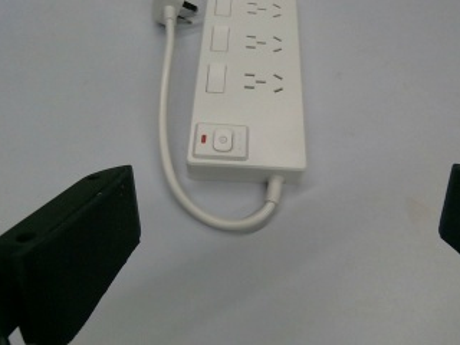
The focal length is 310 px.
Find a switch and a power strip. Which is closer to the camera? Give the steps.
Switch: pixel (220, 30), depth ≈ 26.9 cm
Power strip: pixel (246, 144), depth ≈ 22.3 cm
Compare the depths: 22.3 < 26.9
Closer: power strip
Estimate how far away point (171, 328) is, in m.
0.19
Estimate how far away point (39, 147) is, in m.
0.23
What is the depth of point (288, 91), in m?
0.25
